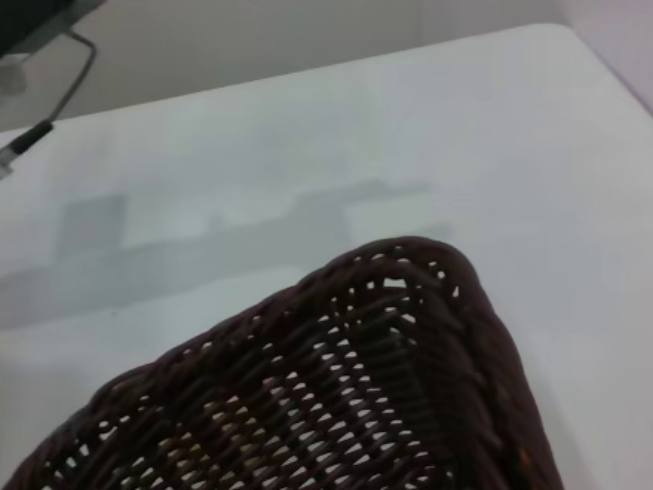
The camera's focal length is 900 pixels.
**Question:** Of the point at x=457, y=164 and the point at x=413, y=18, which lies nearer to the camera?
**Answer:** point at x=457, y=164

**Question:** In the actual world, the point at x=27, y=226 is how far from the point at x=413, y=18 (inches)? Just the number.
**Answer:** 18

**Question:** At what distance from the camera does the point at x=27, y=226 appear (inches)? Just the number.
**Answer:** 26

**Question:** Pick the nearer of the point at x=116, y=254 and the point at x=376, y=89.
**Answer:** point at x=116, y=254

**Question:** Can you measure the point at x=376, y=89 to the point at x=116, y=254 (inches)? Just the number.
**Answer:** 10

**Question:** How far back from the lens is the point at x=77, y=216 (inches)? Just the number.
**Answer:** 26

**Question:** From this vantage point, how far off is the point at x=104, y=178 (inches)? Just the number.
**Answer:** 28

